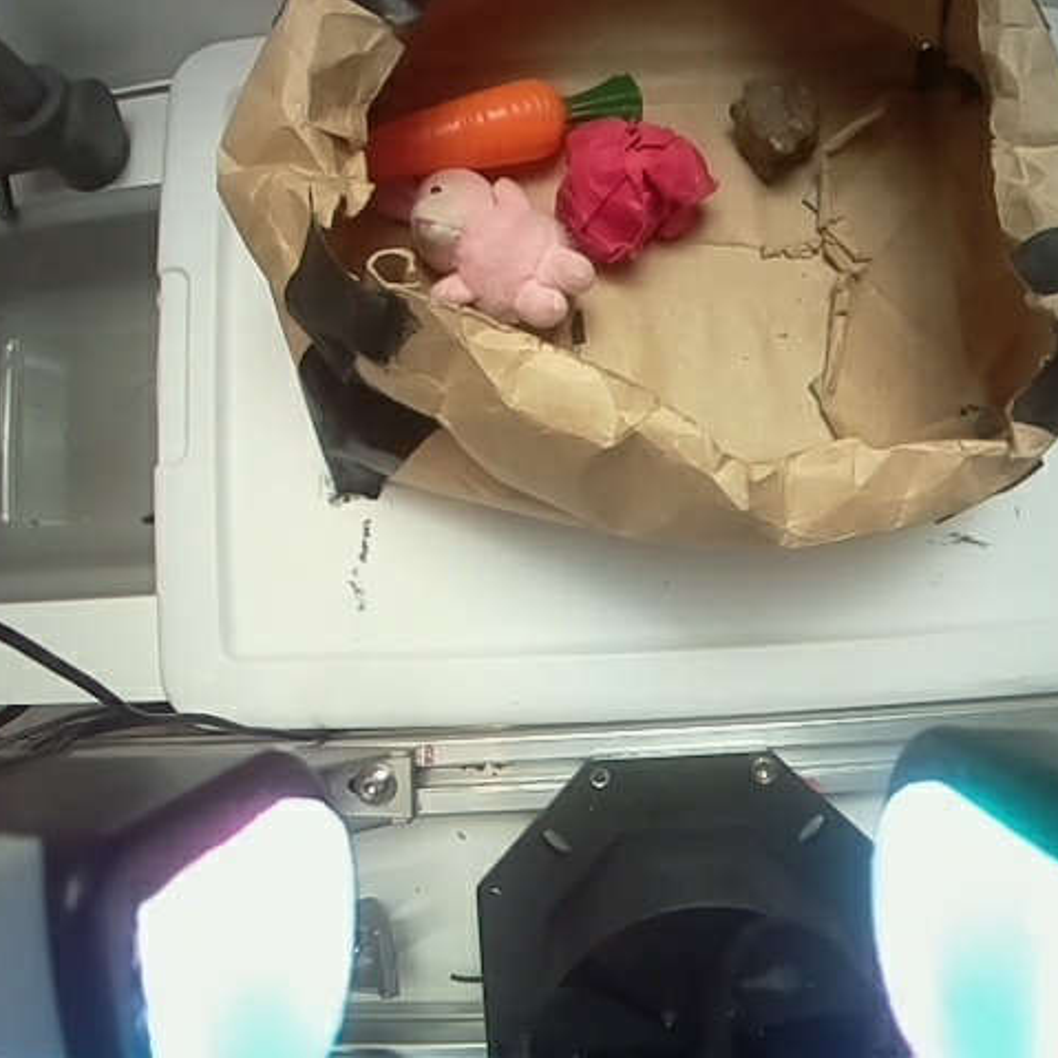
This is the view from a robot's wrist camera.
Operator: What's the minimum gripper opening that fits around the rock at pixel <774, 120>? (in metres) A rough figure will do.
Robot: Around 0.03 m, I'd say.
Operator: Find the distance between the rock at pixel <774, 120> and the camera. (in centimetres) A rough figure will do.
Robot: 28 cm, roughly.
